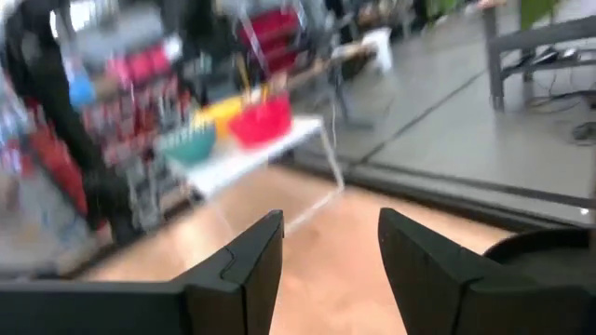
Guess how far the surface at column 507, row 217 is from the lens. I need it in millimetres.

334 millimetres

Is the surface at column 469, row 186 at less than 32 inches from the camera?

no

